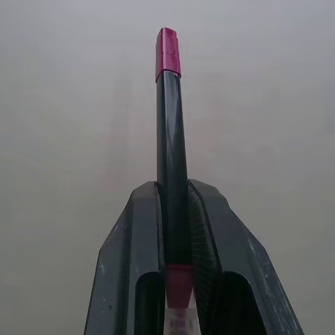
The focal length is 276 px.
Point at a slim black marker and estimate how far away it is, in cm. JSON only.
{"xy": [171, 168], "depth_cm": 9.4}
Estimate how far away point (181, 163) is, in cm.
9.6
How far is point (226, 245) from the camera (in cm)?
6.3
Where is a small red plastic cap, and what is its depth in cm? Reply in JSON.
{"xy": [168, 53], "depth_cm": 11.7}
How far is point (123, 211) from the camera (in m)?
0.076
